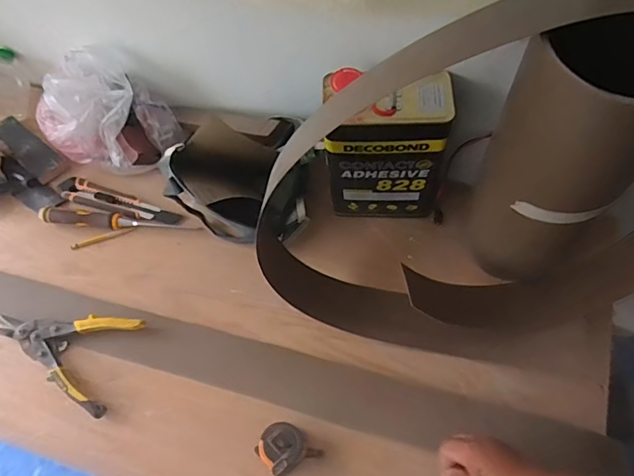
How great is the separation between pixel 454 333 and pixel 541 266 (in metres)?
0.166

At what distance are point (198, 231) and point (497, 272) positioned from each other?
0.502 meters

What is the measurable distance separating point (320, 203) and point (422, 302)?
24.1 cm

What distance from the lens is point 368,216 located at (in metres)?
0.801

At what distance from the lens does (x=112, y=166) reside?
0.874 metres

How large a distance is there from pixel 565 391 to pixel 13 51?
1.140m

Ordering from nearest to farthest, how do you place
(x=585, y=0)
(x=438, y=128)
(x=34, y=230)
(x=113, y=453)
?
(x=585, y=0) → (x=438, y=128) → (x=113, y=453) → (x=34, y=230)

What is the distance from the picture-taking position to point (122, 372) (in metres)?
0.725

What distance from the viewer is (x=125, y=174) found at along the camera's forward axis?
2.851 ft

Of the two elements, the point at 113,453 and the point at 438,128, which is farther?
the point at 113,453

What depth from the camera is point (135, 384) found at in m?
0.715

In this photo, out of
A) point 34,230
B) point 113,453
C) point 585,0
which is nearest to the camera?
point 585,0

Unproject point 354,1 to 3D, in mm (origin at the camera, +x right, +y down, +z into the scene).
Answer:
(43, -266, 527)

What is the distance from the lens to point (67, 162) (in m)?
0.900

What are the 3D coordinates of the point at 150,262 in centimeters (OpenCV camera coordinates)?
(-28.4, 4.1, 81.5)

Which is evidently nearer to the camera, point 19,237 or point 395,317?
point 395,317

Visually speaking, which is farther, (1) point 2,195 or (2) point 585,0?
(1) point 2,195

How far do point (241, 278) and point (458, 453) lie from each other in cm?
41.6

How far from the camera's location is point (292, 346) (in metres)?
0.734

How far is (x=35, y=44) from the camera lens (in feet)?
3.041

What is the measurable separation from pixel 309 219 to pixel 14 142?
59.6cm

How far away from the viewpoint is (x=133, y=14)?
0.793 m

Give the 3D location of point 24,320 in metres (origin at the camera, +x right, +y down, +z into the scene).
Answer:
(-0.470, 0.133, 0.778)
